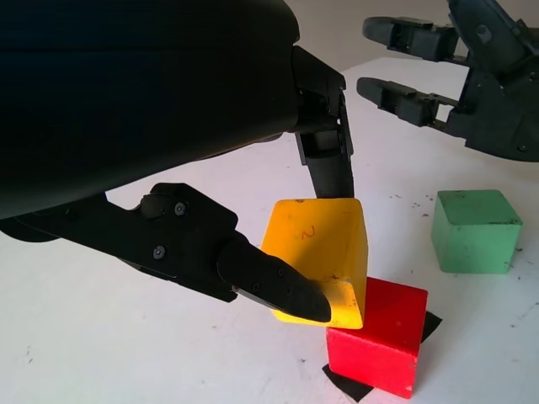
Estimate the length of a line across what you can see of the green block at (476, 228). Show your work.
Physical size ~ 6.5 cm
Opposite edges: (476, 190), (476, 273)
Size in pixels = 273 - 190 = 83 px
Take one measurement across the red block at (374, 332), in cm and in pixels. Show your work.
Physical size ~ 6.2 cm
Opposite edges: (365, 383), (384, 281)
Size in pixels = sqrt((384 - 365)**2 + (383 - 281)**2) = 104 px
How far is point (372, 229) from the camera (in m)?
0.32
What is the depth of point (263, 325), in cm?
24.9
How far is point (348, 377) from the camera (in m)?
0.20
